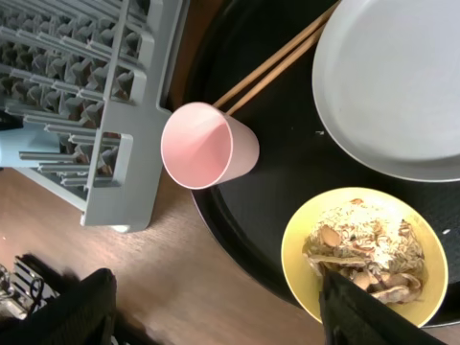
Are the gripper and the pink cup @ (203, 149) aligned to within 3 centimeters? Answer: No.
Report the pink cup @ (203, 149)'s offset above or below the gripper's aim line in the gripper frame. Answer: 0.039 meters down.
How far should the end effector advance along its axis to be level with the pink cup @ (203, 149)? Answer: 0.225 meters.
